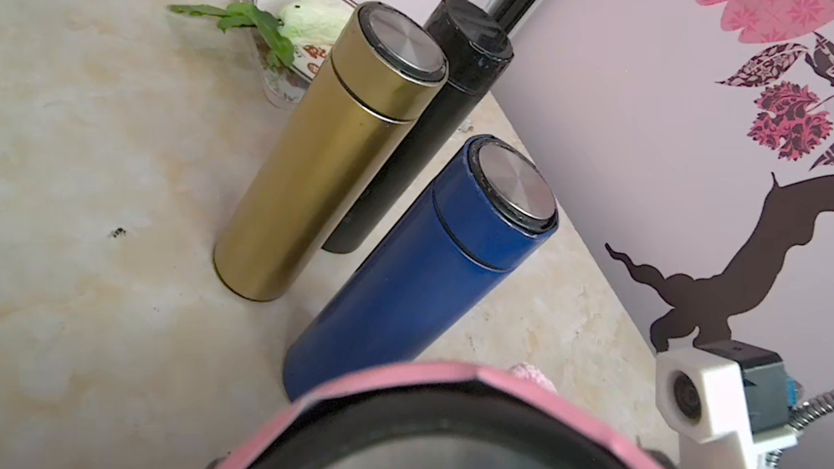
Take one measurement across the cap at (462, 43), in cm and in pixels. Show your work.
Actual size ≈ 5.9 cm
Edge pixels: (428, 18), (500, 72)
Size in the image = √((500 - 428)² + (72 - 18)²) = 90 px
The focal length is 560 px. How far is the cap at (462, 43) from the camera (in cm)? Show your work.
Distance = focal length · actual size / size in the image = 560 · 5.9 / 90 = 36.7 cm
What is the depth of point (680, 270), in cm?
75.6
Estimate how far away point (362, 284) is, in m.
0.330
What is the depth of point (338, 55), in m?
0.304
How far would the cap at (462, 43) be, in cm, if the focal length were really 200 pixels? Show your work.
Distance = focal length · actual size / size in the image = 200 · 5.9 / 90 = 13.1 cm
